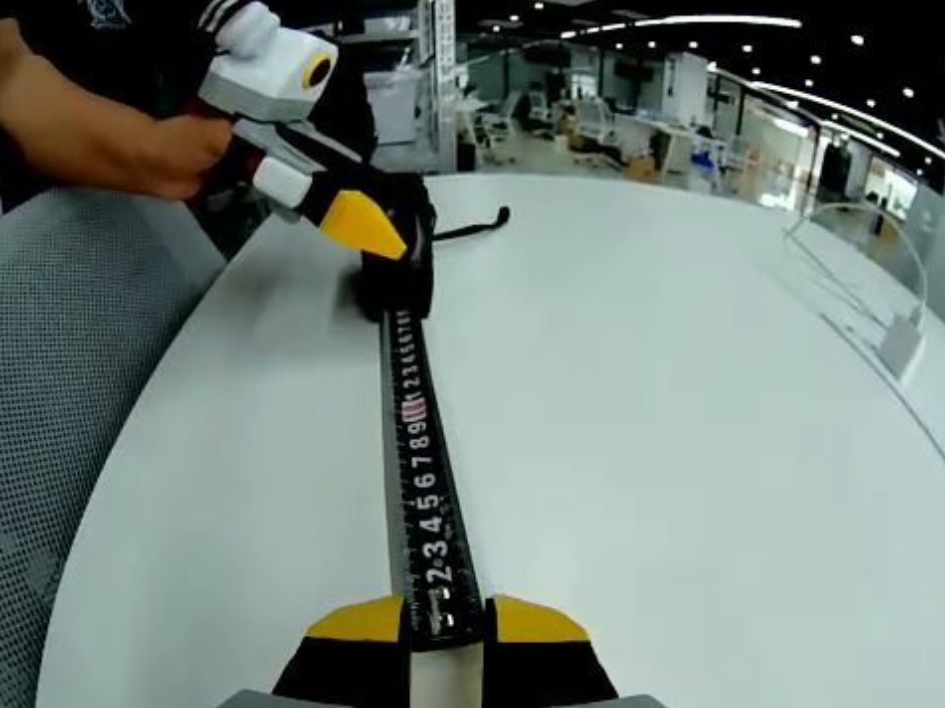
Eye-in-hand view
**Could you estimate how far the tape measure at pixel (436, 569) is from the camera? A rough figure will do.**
5 in

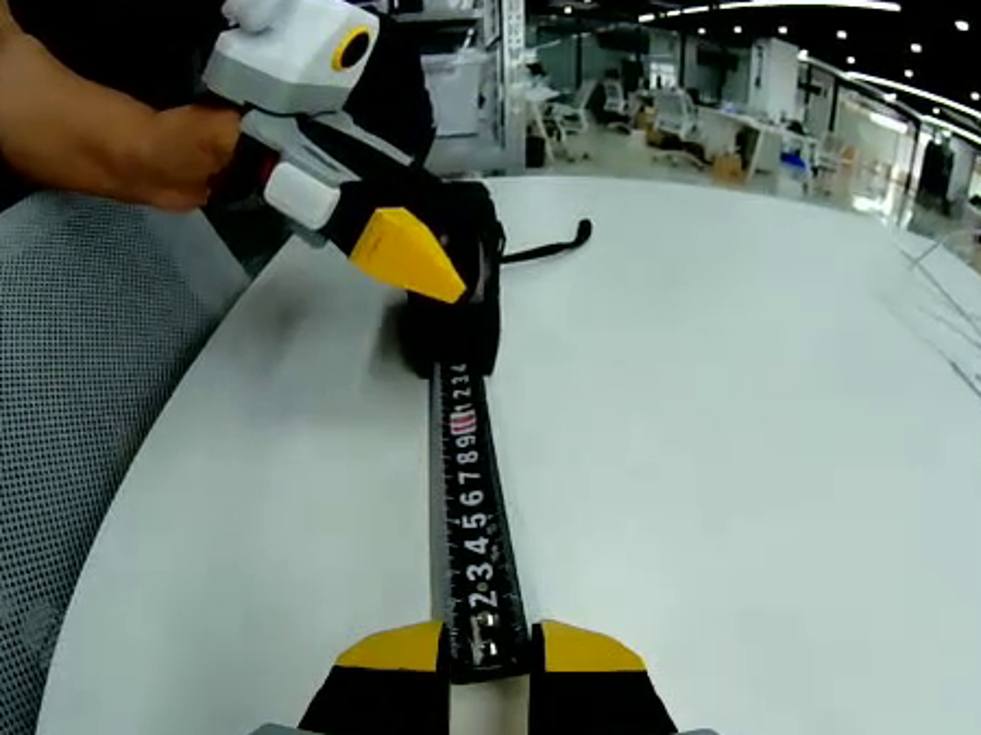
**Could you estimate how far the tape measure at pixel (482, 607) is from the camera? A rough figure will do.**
5 in

